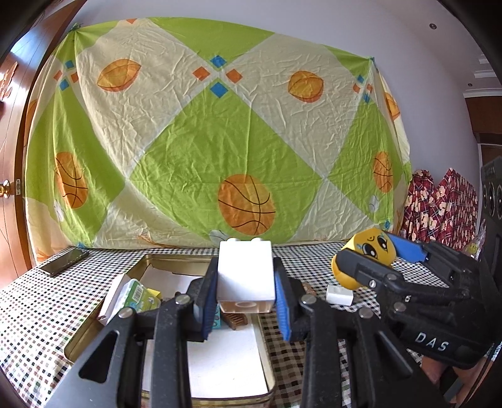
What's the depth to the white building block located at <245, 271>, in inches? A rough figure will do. The camera is 4in from the white building block located at <245, 271>.
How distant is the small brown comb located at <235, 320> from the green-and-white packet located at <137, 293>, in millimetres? Straight line: 128mm.
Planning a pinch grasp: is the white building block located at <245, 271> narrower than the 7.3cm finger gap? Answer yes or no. yes
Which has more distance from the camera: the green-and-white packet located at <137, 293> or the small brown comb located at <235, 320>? The small brown comb.
